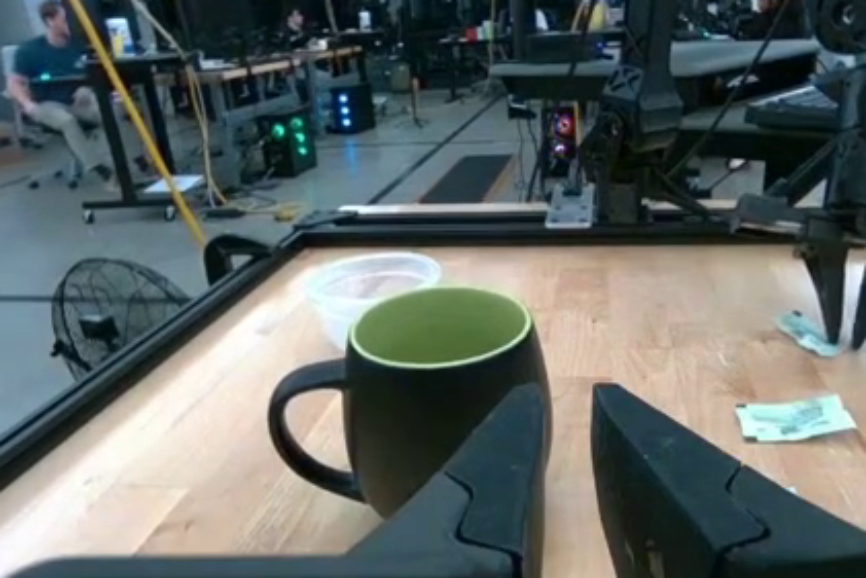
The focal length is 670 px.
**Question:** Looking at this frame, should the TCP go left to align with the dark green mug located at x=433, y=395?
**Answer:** Yep.

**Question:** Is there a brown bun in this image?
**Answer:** Nope.

